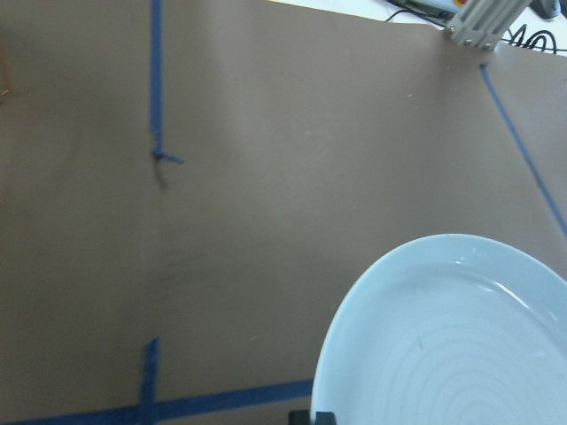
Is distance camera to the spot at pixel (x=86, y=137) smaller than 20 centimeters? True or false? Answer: false
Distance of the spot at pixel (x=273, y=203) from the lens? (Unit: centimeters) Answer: I'd say 32.8 centimeters.
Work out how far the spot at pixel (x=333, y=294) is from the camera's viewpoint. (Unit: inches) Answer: Roughly 11.9 inches.
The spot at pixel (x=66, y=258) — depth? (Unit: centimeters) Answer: 26.1 centimeters from the camera.
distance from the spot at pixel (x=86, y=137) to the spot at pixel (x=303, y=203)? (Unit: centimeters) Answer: I get 17.3 centimeters.
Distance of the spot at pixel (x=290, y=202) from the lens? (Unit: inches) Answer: Roughly 13.1 inches from the viewpoint.
